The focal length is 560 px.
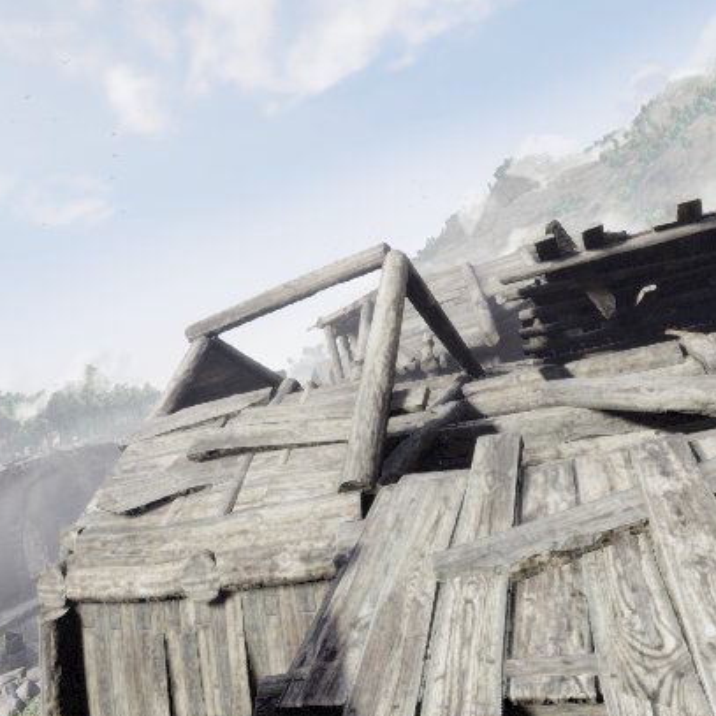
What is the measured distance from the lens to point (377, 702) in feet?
12.3

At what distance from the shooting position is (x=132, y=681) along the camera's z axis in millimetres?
7855

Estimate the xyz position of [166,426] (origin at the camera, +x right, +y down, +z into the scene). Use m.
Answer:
(-3.15, 1.08, 9.57)

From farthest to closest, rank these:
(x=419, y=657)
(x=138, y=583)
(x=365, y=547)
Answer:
(x=138, y=583), (x=365, y=547), (x=419, y=657)

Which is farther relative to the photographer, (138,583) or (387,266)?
(387,266)

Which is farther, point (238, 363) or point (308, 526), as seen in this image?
point (238, 363)

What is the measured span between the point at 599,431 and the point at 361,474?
3.44 m

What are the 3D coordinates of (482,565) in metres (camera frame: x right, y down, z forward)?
(0.92, 1.50, 4.40)

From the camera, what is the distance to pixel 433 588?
177 inches

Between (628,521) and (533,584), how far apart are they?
0.85m

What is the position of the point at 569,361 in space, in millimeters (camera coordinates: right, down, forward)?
(4746, 34, 12730)

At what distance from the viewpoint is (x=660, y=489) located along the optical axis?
14.7 feet

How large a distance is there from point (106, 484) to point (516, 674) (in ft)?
24.0

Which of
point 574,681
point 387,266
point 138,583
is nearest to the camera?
point 574,681

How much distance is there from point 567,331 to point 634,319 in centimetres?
140

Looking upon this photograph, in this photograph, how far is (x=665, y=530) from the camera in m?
4.07

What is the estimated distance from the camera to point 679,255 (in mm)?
10278

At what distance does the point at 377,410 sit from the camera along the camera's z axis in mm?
7258

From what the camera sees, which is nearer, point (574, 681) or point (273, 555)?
point (574, 681)

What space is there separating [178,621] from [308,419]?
113 inches

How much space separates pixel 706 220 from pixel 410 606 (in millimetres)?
8528

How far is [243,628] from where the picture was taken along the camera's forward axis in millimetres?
7138

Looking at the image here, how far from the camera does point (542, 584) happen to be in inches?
165
